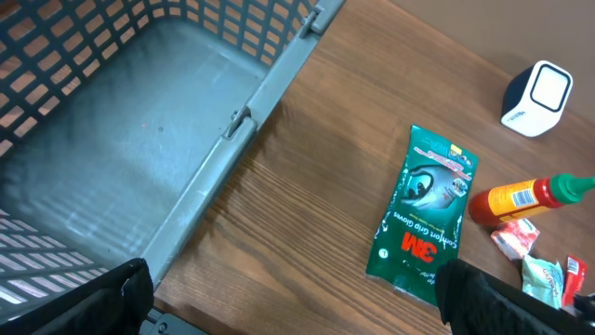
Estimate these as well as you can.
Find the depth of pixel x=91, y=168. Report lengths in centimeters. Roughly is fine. 38 centimeters.
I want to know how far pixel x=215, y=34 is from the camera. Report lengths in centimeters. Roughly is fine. 48 centimeters.
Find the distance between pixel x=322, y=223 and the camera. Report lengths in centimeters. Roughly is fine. 46 centimeters.
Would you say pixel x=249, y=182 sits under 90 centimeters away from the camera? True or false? True.
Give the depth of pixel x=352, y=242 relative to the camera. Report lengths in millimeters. 463 millimeters.
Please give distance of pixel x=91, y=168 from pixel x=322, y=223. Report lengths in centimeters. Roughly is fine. 32 centimeters.
